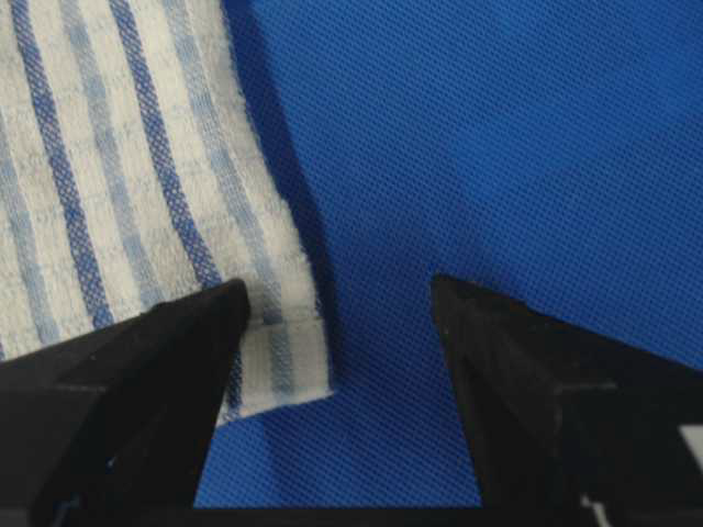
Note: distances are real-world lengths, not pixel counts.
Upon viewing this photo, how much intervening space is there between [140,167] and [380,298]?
2.18 inches

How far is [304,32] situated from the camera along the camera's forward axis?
153 mm

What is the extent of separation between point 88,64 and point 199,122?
26mm

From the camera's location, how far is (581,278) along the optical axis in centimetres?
14.9

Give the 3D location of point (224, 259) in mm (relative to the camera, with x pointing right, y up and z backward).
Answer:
(-25, 3, -144)

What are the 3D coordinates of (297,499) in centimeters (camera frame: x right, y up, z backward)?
(-1.0, -4.7, -14.9)

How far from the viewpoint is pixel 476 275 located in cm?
15.2

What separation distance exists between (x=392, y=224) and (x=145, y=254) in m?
0.05

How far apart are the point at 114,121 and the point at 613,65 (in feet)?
0.34

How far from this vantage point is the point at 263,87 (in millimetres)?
153

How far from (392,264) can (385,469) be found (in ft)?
0.14

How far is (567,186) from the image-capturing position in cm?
15.0

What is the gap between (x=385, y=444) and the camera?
5.84 inches

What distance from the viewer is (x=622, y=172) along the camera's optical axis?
150 millimetres

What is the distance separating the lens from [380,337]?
0.15m

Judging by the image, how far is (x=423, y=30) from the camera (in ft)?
0.50

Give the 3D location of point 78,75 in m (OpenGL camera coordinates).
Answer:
(-0.054, 0.040, -0.144)

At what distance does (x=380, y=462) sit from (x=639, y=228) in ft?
0.24
